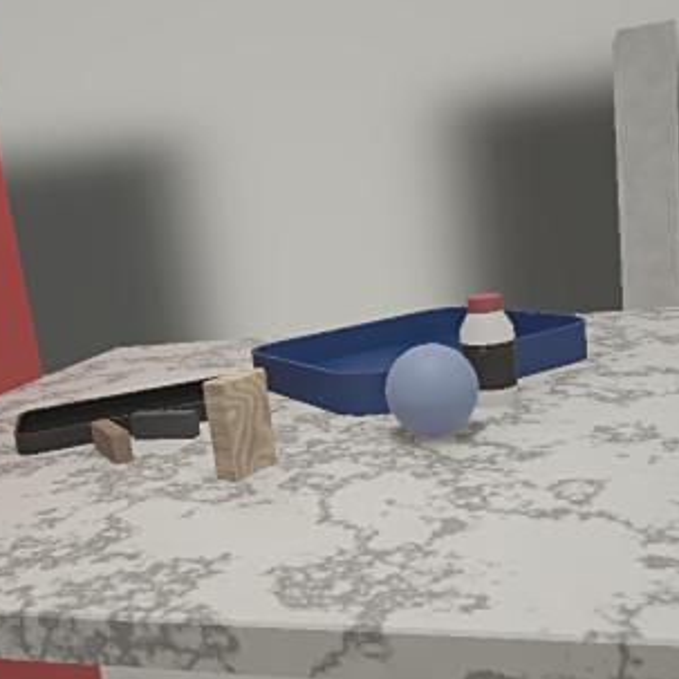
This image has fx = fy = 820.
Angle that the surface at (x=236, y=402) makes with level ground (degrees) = 89
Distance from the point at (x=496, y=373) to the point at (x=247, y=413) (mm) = 231
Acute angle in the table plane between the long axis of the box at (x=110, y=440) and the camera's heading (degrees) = 31
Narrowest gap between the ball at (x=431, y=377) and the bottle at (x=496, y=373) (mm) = 43
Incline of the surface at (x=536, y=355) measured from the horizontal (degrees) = 90
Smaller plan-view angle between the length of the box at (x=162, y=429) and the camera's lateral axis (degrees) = 19
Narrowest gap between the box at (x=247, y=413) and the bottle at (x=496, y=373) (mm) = 195
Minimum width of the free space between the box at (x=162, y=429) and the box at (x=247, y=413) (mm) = 103
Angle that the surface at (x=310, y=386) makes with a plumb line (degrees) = 0
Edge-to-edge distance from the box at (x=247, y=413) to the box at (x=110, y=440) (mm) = 108
